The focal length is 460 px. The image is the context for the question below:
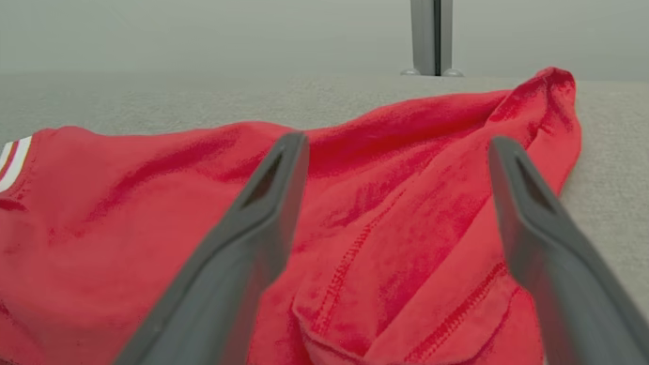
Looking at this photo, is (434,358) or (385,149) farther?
(385,149)

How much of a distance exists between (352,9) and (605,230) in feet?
1.829

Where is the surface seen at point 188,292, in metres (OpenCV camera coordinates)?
(-0.020, 0.016, 0.074)

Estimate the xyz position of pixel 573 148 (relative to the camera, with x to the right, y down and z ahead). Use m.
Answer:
(0.160, -0.021, 0.275)

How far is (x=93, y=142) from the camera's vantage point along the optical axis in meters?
0.303

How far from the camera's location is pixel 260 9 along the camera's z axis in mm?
748

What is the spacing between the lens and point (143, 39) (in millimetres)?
869

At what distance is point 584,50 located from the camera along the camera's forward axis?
23.85 inches

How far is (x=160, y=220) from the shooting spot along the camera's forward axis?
10.17 inches

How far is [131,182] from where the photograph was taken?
0.903 ft

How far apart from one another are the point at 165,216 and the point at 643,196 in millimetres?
271

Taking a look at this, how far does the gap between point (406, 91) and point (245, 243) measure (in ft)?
1.129

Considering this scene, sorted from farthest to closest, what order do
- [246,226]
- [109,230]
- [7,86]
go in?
[7,86], [109,230], [246,226]

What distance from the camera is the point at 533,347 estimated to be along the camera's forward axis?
0.183m

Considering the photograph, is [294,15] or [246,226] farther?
[294,15]

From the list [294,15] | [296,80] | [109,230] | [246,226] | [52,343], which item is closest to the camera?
[246,226]

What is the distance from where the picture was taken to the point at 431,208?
0.231 meters

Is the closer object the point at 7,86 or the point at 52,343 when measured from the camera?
the point at 52,343

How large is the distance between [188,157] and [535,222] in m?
0.236

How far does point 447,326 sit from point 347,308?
1.56 inches

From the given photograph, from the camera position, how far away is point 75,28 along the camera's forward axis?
0.907m

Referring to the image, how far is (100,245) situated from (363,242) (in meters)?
0.135

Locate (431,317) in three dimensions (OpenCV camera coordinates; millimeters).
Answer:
(41, 52, 181)
